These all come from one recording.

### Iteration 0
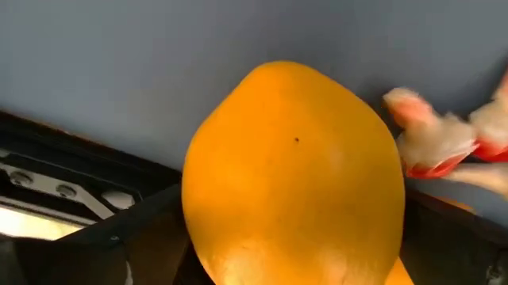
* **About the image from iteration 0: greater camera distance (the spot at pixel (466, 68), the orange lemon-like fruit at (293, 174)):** spot at pixel (466, 68)

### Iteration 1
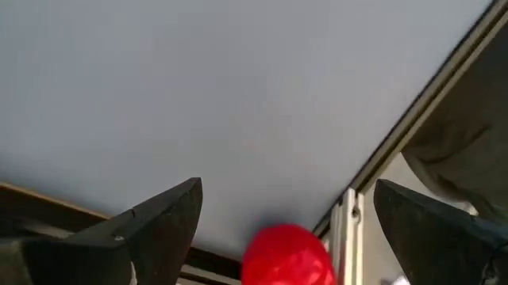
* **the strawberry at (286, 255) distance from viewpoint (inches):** 7.1
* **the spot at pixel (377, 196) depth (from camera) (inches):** 3.5

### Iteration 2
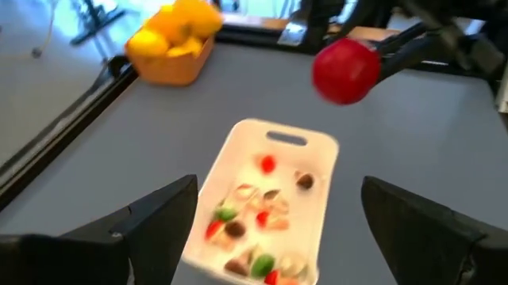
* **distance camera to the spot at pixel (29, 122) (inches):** 69.7
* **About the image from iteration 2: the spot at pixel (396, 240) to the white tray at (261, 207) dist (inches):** 10.5
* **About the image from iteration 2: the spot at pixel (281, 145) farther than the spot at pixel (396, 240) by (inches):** 11.2
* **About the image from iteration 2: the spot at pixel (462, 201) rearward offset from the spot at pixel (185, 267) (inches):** 1.8
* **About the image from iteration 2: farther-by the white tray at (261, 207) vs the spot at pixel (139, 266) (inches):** 10.9
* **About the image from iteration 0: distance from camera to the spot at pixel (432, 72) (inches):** 3.7
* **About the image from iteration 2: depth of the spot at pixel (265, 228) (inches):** 13.0
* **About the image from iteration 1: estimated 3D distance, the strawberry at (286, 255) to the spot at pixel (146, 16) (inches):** 6.9
